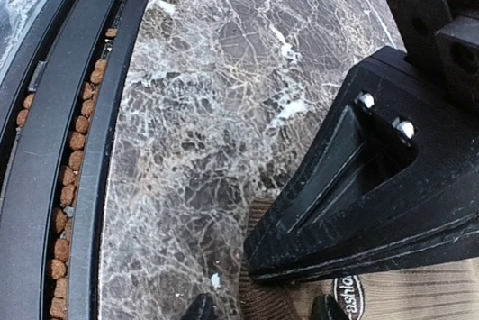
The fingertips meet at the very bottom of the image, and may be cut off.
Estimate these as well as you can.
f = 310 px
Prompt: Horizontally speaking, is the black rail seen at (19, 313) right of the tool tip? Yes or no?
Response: No.

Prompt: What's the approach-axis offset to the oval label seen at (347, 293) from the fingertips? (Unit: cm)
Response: 1.6 cm.

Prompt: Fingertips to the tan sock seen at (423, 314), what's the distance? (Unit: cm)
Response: 8.5 cm.

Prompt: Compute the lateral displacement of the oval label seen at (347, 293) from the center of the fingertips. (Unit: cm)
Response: Right 3.3 cm.

